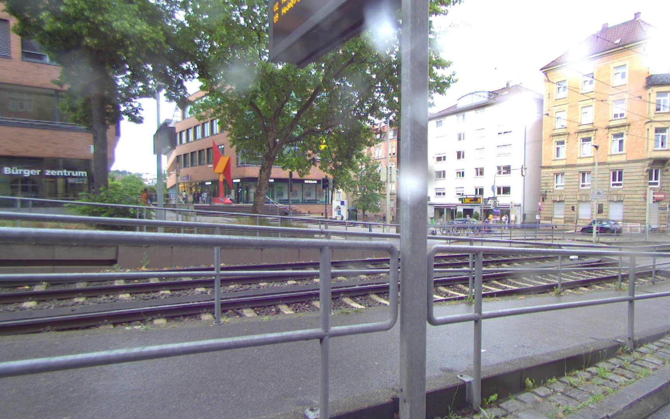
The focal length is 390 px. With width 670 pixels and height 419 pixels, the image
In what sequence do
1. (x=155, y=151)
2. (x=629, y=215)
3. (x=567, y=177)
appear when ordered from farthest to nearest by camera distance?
(x=567, y=177) > (x=629, y=215) > (x=155, y=151)

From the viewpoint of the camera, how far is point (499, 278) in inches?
394

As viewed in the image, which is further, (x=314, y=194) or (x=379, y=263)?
(x=314, y=194)

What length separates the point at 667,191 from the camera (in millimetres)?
40558

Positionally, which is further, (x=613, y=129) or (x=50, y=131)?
(x=613, y=129)

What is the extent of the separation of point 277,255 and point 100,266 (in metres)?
4.40

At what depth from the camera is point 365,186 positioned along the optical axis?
4932 centimetres

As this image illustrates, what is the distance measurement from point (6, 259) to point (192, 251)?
3707 millimetres

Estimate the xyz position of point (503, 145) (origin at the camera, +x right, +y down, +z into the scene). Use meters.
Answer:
(23.83, -8.68, 54.11)

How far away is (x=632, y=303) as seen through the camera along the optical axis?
595cm

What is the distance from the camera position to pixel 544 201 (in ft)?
161

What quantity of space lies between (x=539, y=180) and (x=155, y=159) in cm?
4963

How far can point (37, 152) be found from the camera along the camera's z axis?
73.0 feet

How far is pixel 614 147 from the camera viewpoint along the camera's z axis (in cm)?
4230

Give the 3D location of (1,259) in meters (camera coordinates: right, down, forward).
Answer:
(-7.03, 1.02, 8.36)

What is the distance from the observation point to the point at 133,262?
375 inches

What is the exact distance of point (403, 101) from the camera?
212 cm

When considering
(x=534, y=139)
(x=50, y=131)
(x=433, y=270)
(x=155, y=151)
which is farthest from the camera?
(x=534, y=139)

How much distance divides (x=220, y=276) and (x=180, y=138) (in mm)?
54044

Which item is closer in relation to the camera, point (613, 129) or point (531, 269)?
point (531, 269)

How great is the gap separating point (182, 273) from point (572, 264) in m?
11.7

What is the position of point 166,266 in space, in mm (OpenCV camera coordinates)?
(-4214, 1361, 9799)

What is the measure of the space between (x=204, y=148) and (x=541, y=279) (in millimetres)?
45915
